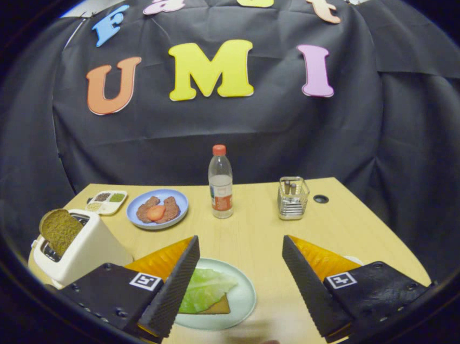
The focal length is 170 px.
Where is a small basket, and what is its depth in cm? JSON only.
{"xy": [293, 199], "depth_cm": 46.1}
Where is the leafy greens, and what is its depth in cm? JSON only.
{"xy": [205, 289], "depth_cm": 22.5}
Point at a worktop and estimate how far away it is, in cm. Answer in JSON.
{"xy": [258, 236], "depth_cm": 40.7}
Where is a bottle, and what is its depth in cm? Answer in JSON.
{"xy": [221, 182], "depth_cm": 43.8}
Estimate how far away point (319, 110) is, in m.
0.726
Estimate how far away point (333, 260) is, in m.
0.088
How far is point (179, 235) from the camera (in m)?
0.403
